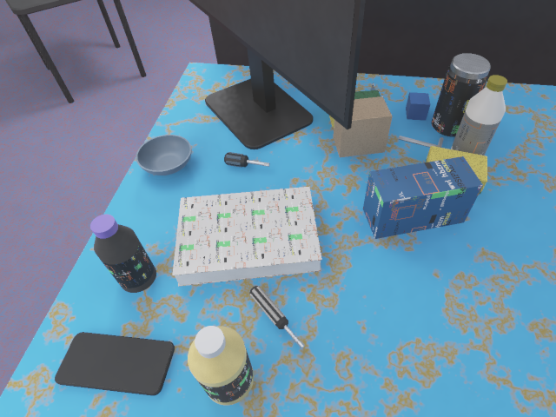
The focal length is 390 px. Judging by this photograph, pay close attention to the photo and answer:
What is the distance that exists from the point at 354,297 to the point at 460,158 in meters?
0.29

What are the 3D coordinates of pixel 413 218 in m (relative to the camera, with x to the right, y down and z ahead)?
(0.221, 0.016, 0.621)

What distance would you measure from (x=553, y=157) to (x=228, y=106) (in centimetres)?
69.0

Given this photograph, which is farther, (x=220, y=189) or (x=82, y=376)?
(x=220, y=189)

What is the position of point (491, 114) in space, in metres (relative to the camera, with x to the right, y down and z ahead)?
(0.369, -0.163, 0.651)

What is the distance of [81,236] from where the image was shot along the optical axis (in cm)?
149.4

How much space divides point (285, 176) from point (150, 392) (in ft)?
1.38

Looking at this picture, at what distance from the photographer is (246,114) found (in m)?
0.86

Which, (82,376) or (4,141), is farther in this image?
(4,141)

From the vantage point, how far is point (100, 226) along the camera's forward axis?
1.711 feet

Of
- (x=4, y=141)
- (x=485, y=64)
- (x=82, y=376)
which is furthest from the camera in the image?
(x=4, y=141)

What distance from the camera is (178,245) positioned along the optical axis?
624 millimetres

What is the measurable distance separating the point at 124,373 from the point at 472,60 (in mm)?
771

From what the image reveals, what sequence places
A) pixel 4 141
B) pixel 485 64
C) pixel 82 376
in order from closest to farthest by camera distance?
pixel 82 376 < pixel 485 64 < pixel 4 141

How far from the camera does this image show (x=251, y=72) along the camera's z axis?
0.83 m

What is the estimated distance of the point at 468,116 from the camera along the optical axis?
2.235 ft

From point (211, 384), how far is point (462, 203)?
45.8 cm

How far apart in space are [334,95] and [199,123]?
1.231 feet

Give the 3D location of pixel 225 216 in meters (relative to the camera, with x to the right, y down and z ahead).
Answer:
(-0.086, 0.014, 0.655)

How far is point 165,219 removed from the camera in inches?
27.66

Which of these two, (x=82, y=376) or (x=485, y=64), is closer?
(x=82, y=376)

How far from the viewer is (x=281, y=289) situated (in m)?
0.60

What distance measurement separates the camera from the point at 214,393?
0.46 meters
